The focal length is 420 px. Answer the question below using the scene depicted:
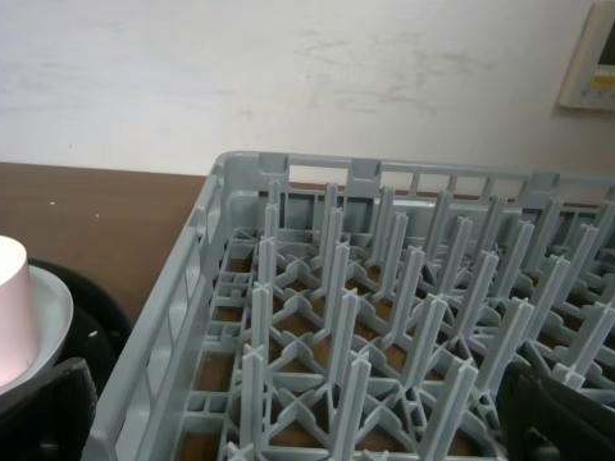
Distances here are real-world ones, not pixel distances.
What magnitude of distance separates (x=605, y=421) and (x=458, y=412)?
0.551 feet

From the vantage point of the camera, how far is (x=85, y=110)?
1.899 ft

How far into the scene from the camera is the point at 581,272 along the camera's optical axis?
440 millimetres

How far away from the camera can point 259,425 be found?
0.226m

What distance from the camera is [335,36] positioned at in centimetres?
53.7

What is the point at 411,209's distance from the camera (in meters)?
0.455

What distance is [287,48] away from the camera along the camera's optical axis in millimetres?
542

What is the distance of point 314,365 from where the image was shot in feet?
0.993

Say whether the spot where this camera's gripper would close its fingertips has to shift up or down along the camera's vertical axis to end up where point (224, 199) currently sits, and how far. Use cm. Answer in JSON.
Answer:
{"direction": "up", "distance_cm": 6.5}

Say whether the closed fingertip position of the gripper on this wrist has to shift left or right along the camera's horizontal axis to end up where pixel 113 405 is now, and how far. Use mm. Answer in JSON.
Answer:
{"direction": "left", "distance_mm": 67}

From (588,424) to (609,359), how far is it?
33.6cm

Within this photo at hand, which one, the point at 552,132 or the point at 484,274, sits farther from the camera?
the point at 552,132

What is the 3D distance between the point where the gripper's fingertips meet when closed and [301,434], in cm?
18.8

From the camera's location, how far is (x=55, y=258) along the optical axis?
0.418m

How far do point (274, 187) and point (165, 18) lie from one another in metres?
0.290

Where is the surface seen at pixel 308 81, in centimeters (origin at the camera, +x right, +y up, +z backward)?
(0.0, 20.3, -56.4)

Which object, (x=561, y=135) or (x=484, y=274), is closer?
(x=484, y=274)

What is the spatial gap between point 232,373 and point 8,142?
1.800 ft

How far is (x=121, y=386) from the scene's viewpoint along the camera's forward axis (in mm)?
158

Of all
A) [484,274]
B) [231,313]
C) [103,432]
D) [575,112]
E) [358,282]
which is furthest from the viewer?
[575,112]

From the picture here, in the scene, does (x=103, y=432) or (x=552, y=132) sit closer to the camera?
(x=103, y=432)

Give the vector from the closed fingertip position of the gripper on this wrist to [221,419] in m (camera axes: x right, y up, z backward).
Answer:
(-0.050, -0.084, -0.163)

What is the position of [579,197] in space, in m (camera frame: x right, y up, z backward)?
(0.291, 0.035, -0.454)

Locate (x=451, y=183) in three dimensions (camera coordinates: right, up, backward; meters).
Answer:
(0.153, 0.050, -0.449)

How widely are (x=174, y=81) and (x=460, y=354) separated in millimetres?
486

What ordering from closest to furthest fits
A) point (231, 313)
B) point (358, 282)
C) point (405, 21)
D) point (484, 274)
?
point (484, 274), point (231, 313), point (358, 282), point (405, 21)

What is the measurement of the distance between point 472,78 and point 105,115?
20.19 inches
